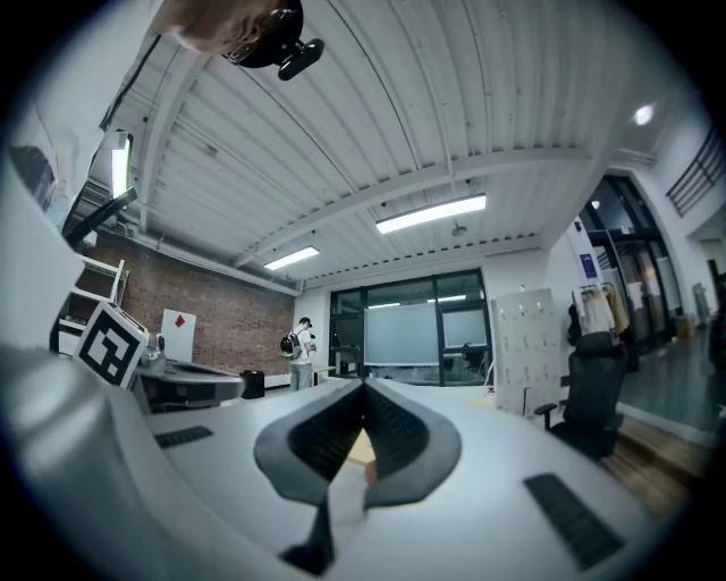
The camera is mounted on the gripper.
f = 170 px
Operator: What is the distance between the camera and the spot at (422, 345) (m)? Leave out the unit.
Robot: 3.08
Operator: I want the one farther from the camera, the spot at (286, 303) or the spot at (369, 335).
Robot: spot at (286, 303)
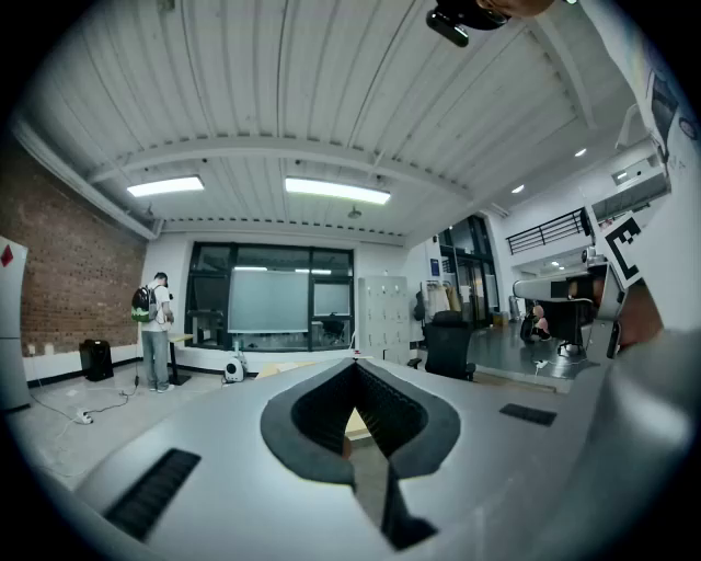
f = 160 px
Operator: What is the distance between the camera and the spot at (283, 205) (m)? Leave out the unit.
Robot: 2.38
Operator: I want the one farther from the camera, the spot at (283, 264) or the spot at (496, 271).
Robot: spot at (496, 271)
